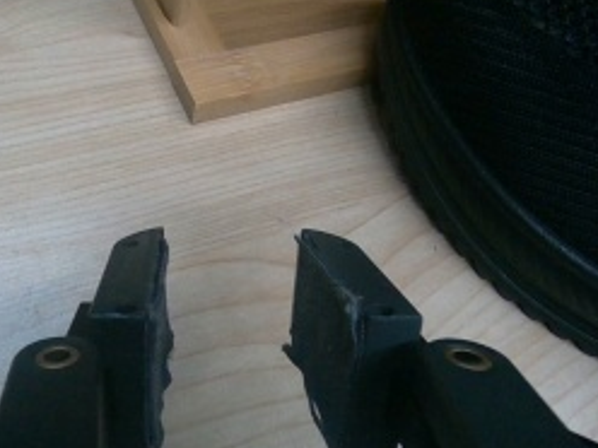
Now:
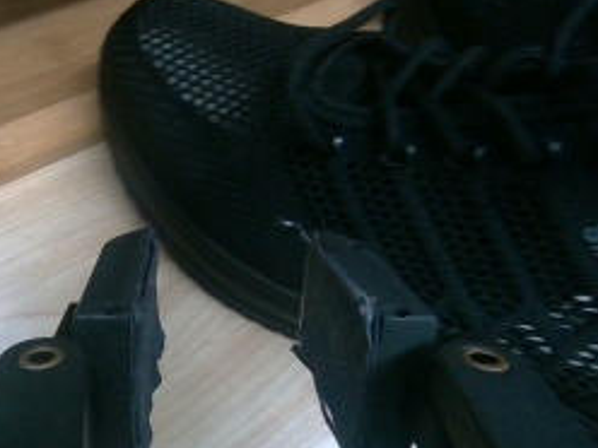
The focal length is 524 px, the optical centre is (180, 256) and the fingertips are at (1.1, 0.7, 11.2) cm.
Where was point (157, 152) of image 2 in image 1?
[476, 91]
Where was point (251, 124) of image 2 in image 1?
out of view
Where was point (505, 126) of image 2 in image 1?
out of view
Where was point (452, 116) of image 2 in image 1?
out of view
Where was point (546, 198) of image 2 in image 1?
out of view
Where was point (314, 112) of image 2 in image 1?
out of view
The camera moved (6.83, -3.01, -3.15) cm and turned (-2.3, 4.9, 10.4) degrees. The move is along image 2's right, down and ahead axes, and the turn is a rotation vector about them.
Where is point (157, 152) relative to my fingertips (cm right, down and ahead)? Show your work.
Match in image 1: (476, 91)
Lens distortion: small
With the camera's turn undone = (476, 91) rotated by (2.3, -4.9, -10.4) degrees = (389, 29)
Shift in x = 389 - 157 = 232 px
Pixels from centre = 389 - 180 = 209 px
Depth = (focal length * move right - pixels from centre * move ahead) / shift = (524 * 6.83 - 209 * (-3.15)) / 232 = (3578.92 - (-658.35)) / 232 = 4237.27 / 232 = 18.3 cm
Right of the camera = (x - centre x) * depth / focal length = (157 - 180) * 18.3 / 524 = -0.8 cm
Down from the camera = (y - centre y) * depth / focal length = (152 - 256) * 18.3 / 524 = -3.6 cm
Offset = (right, down, depth) - fingertips = (-0.8, -3.6, 18.3) - (1.1, 0.7, 11.2) = (-1.9, -4.3, 7.1) cm
Would closing now pinch that exact spot? no
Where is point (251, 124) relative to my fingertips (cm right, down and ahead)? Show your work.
Match in image 1: out of view, so can't triangulate
Depth by eye ≈ 16.7 cm
Right of the camera = (x - centre x) * depth / focal length = (251 - 180) * 16.7 / 524 = 2.3 cm
Down from the camera = (y - centre y) * depth / focal length = (124 - 256) * 16.7 / 524 = -4.2 cm
Offset = (right, down, depth) - fingertips = (2.3, -4.2, 16.7) - (1.1, 0.7, 11.2) = (1.2, -4.9, 5.5) cm
Would closing now pinch that exact spot? no
